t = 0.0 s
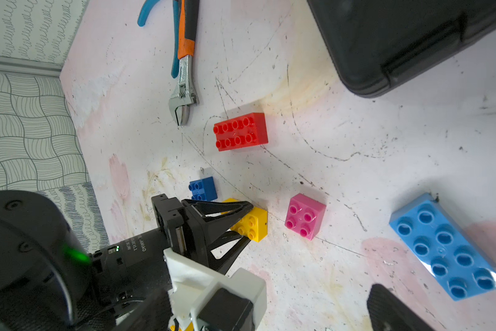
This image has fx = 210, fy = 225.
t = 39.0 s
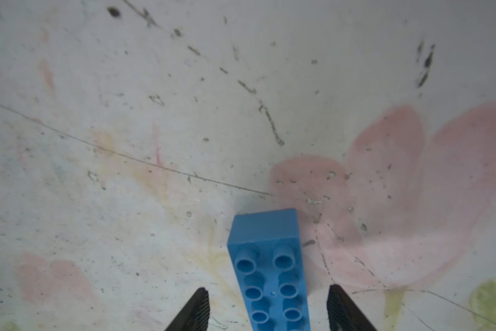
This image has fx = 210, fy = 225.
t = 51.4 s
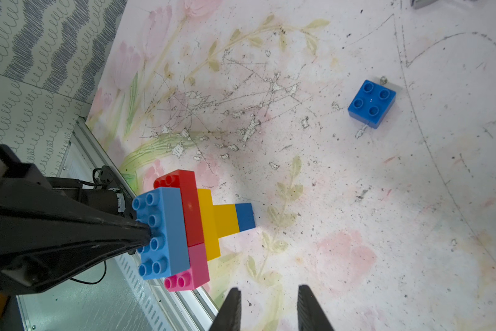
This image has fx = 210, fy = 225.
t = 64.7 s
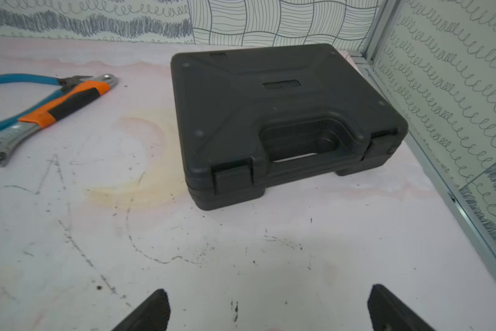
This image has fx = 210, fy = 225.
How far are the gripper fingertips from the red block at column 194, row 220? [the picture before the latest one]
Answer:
4.5 inches
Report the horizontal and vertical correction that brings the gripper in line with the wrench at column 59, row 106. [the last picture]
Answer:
10.2 inches left, 1.9 inches up
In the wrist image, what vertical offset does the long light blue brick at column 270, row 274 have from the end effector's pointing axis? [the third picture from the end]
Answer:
0.4 inches up
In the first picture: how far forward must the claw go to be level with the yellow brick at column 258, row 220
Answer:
5.3 inches
